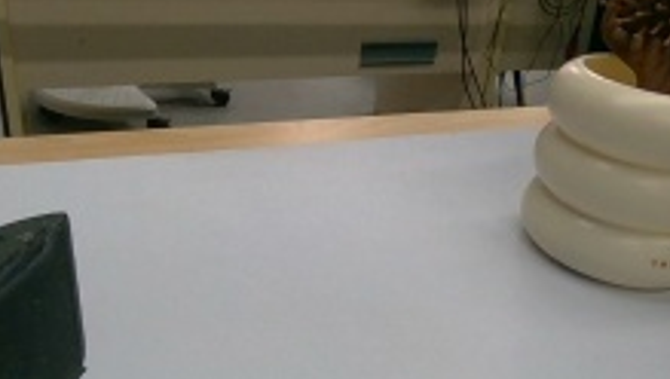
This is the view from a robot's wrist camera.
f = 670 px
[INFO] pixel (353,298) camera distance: 12.2 in
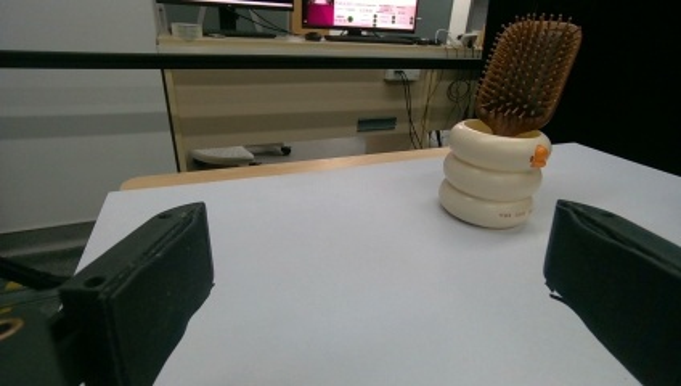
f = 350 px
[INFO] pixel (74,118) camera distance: 46.4 in
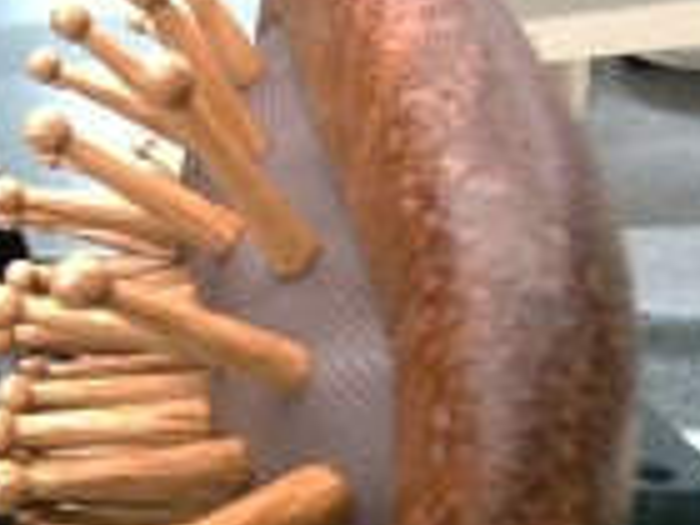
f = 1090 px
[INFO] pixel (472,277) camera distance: 2.5 in
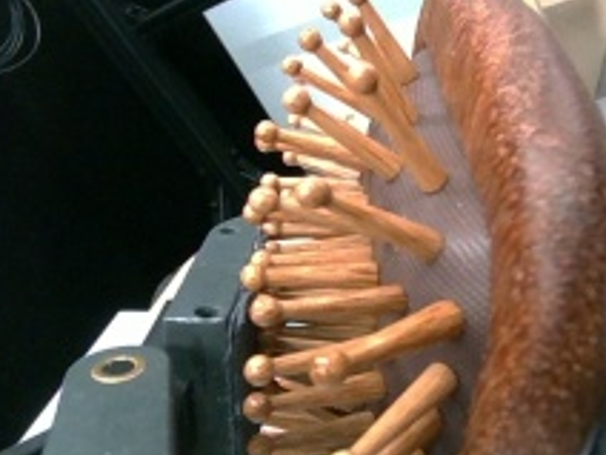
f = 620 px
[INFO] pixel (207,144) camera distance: 56.8 in
